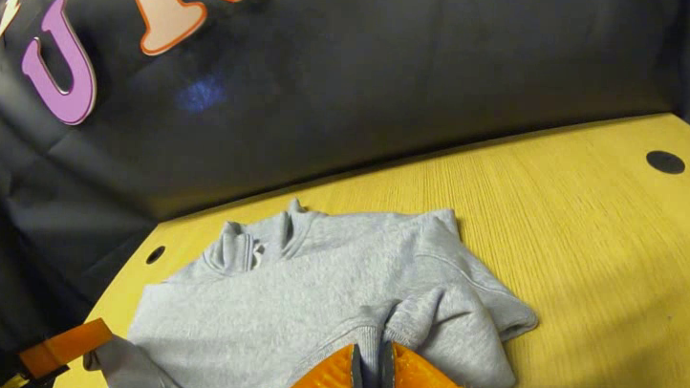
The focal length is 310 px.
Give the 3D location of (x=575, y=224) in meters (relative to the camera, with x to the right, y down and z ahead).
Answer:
(0.200, 0.026, 0.211)

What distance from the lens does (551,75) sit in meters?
0.310

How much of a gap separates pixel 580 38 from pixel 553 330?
0.406m

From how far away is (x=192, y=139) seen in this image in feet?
1.554

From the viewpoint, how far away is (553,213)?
233 millimetres

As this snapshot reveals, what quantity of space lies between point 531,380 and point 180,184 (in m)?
0.615

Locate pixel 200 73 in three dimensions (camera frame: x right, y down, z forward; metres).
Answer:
(-0.224, -0.212, 0.401)

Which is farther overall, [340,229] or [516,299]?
[340,229]

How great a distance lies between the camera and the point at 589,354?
119mm

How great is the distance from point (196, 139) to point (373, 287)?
1.359 feet

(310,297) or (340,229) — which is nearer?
(310,297)

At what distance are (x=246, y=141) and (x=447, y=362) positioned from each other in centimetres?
44.0

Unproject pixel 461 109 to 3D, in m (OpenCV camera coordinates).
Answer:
(0.150, -0.129, 0.371)

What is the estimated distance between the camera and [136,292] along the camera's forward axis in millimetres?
439

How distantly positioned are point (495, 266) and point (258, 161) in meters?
0.395

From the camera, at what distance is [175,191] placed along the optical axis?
0.550 m

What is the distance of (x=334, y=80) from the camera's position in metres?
0.386

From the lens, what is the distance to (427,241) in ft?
0.786

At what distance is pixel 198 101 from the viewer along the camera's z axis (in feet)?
1.413

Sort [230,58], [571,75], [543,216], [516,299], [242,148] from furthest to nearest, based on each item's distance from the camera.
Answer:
1. [242,148]
2. [230,58]
3. [571,75]
4. [543,216]
5. [516,299]

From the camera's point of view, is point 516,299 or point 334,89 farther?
point 334,89

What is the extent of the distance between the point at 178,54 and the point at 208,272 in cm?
36.9

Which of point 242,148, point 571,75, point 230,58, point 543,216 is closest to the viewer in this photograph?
point 543,216
